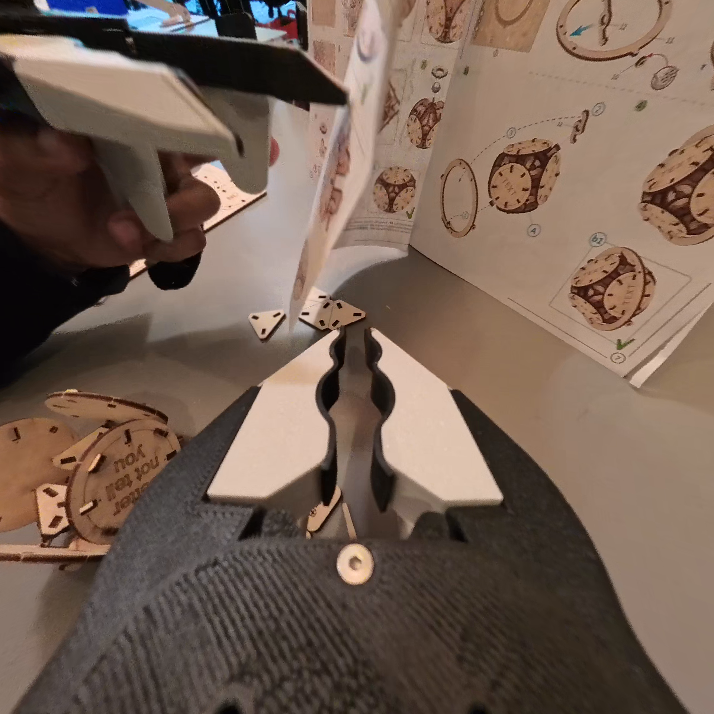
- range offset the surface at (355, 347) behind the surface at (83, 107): 12.7 centimetres
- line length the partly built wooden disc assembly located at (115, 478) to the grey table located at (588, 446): 22.7 centimetres
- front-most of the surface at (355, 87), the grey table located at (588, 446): The surface at (355, 87)
